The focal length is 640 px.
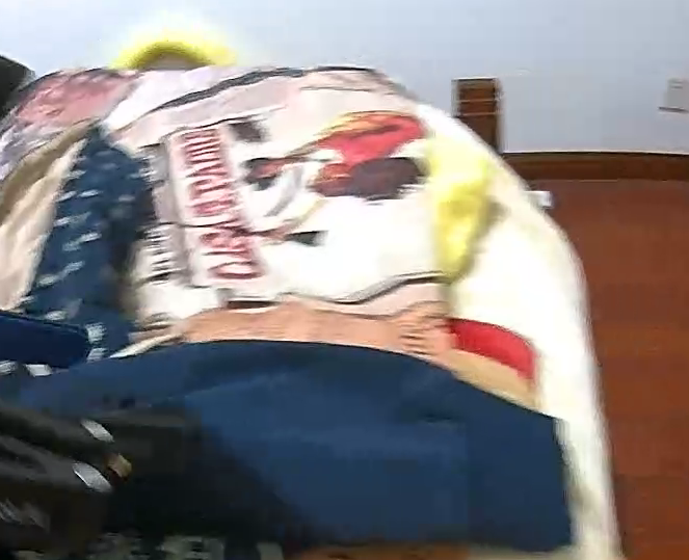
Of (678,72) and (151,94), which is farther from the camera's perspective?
(678,72)

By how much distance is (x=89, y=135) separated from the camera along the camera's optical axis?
514 mm

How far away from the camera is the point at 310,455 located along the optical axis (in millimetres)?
226

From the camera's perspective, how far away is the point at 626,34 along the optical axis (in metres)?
1.417

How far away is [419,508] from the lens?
220 mm

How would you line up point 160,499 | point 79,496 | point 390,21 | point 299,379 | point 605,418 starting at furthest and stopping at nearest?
point 390,21, point 605,418, point 299,379, point 160,499, point 79,496

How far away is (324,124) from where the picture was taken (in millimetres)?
596

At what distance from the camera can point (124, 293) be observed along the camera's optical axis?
41.0 centimetres

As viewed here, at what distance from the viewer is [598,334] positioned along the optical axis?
1.133 meters

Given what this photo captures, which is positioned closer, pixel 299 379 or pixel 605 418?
pixel 299 379

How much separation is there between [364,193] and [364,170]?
0.030 meters

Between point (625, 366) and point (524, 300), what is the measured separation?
695 millimetres

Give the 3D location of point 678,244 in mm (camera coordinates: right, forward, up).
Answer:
(759, 1343, 121)

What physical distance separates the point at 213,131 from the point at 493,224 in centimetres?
28.0

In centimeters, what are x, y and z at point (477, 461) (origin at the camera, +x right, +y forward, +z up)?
(5.2, 23.6, -6.9)

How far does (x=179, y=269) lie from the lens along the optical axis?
0.439 meters

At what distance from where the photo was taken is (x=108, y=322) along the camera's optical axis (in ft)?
1.092

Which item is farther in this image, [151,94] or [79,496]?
[151,94]

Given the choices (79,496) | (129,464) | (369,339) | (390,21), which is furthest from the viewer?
(390,21)

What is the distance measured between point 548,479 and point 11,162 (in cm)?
73.5

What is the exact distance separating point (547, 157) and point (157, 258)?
1.386 metres

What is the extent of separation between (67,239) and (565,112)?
1443mm

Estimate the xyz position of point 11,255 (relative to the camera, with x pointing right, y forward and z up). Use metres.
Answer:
(-0.262, 0.462, 0.035)
